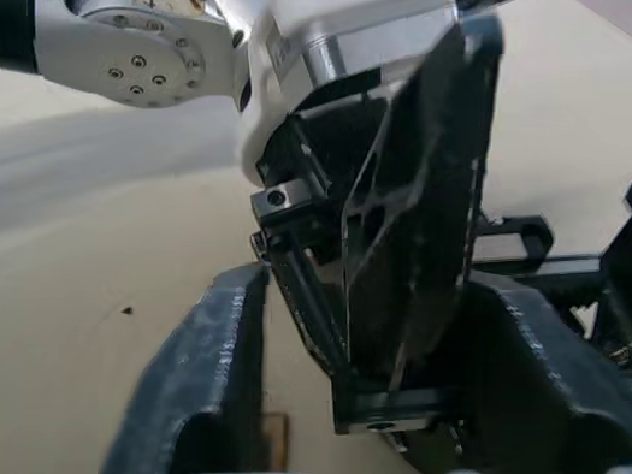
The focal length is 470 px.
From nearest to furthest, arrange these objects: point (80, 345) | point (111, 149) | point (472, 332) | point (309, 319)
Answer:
point (472, 332), point (309, 319), point (80, 345), point (111, 149)

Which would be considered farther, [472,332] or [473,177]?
[472,332]

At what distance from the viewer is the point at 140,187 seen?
0.22 metres

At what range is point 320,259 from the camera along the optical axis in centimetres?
12.8

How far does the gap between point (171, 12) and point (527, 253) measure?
149 millimetres

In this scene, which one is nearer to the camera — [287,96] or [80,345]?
[287,96]

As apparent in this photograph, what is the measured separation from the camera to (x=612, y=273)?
107mm

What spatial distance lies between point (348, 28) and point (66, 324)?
0.15m

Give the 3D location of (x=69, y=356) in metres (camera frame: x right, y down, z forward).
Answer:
(-0.087, 0.042, 0.168)

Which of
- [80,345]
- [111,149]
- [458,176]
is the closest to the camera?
[458,176]

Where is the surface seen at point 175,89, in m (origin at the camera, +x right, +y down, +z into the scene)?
(-0.058, -0.062, 0.195)

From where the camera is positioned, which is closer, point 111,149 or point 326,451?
point 326,451

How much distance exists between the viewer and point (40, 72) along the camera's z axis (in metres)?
0.18

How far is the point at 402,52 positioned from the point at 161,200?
0.465ft

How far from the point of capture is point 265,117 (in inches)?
5.61

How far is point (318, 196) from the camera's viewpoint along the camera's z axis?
0.12 metres

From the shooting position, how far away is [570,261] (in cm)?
11.2

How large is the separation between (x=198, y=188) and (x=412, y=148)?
0.17m

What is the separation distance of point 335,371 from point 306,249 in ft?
0.12

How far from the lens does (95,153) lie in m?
0.23

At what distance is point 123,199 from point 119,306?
0.06 m

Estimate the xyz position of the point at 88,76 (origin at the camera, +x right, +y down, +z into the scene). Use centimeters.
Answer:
(-9.1, -6.4, 18.6)

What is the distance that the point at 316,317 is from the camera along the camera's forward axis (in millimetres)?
110
